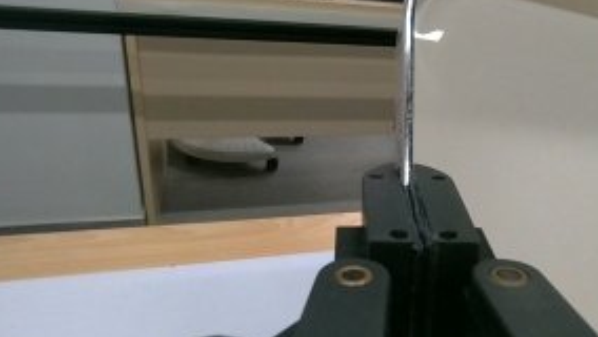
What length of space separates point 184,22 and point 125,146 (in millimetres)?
493

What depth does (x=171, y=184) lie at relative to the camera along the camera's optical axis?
1.797 metres

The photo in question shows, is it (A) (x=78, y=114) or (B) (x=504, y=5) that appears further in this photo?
(A) (x=78, y=114)

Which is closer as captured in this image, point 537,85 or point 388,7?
point 537,85

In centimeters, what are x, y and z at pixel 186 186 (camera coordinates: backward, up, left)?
(-178.9, -6.9, 41.6)

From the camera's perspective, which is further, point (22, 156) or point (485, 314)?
point (22, 156)

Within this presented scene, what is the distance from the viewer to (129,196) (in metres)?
1.392

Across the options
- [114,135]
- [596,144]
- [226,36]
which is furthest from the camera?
[114,135]

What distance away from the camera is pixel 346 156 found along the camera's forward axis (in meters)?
2.104

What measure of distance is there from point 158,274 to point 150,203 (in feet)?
3.627

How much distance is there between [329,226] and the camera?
46.5 centimetres

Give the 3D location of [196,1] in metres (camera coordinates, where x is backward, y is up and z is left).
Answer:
(-1.190, 0.419, 0.250)

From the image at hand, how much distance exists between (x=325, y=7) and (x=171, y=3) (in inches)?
15.54

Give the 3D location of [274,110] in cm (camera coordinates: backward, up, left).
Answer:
(-139.8, 17.3, 6.7)

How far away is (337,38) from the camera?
1.030 m

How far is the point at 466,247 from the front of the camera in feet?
0.243

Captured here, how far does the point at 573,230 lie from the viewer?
15.7 centimetres

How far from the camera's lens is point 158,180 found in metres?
1.613

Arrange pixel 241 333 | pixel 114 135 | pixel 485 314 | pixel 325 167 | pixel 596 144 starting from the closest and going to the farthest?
pixel 485 314
pixel 596 144
pixel 241 333
pixel 114 135
pixel 325 167

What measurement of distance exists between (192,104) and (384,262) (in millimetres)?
1322

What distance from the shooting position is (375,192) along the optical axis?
0.096 m

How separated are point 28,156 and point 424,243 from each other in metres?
1.398

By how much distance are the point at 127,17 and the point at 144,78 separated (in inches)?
14.20
